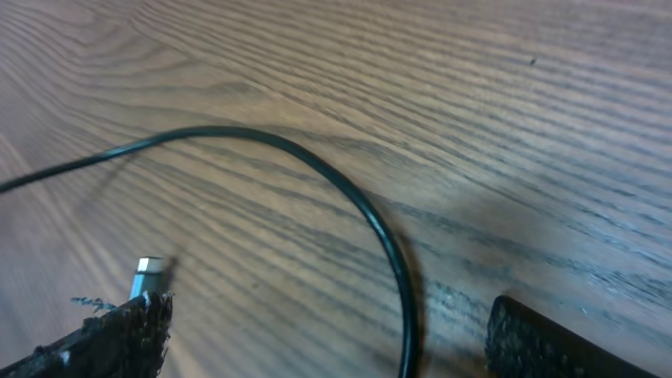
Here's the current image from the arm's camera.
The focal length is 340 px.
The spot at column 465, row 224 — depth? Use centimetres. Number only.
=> 11.6
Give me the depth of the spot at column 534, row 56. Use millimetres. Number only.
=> 119
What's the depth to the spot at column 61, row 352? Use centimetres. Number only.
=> 6.1
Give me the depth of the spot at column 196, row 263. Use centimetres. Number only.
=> 16.1
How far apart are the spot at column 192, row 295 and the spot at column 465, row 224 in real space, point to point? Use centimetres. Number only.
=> 12.4
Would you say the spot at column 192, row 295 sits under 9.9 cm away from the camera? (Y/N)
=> N.
